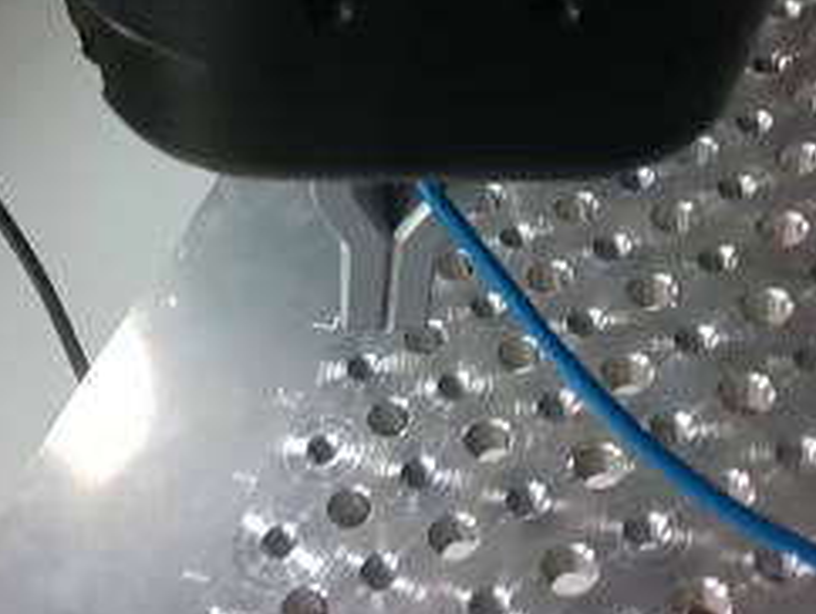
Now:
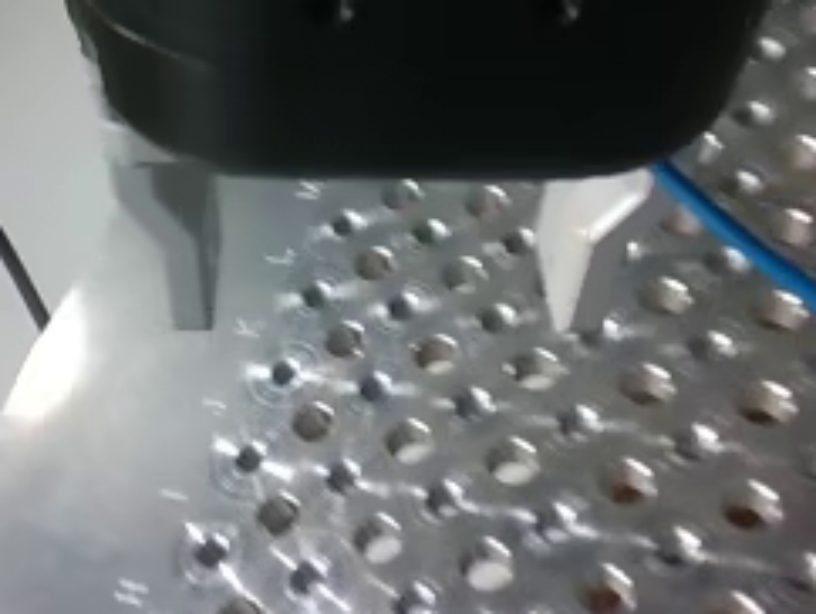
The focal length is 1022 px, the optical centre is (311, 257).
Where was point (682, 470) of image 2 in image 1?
[760, 593]
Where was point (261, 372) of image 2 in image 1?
[295, 446]
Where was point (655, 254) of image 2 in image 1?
[738, 345]
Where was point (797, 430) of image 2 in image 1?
out of view
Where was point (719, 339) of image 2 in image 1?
[809, 444]
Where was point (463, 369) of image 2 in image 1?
[515, 458]
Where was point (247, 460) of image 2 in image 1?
[272, 542]
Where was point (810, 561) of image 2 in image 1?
out of view
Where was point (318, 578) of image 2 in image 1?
out of view
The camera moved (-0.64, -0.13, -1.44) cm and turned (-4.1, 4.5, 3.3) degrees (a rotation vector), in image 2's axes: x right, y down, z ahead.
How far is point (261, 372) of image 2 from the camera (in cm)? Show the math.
Same point in image 1: (295, 446)
Lens distortion: small
Corrected for the turn = (295, 446) rotated by (4.1, -4.5, -3.3) degrees = (224, 375)
Parallax in x = 224 - 261 = -37 px
Pixels from centre = 224 - 311 = -87 px
Depth = (focal length * move right - pixels from centre * move ahead) / parallax = (1022 * (-0.64) - (-87) * (-1.44)) / (-37) = (-654.08 - 125.28) / (-37) = -779.36 / (-37) = 21.1 cm
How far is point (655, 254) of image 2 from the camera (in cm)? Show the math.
Same point in image 1: (738, 345)
Lens distortion: small
Corrected for the turn = (738, 345) rotated by (4.1, -4.5, -3.3) degrees = (648, 249)
Parallax in x = 648 - 655 = -7 px, too small to triangulate
Depth by eye: about 20.6 cm
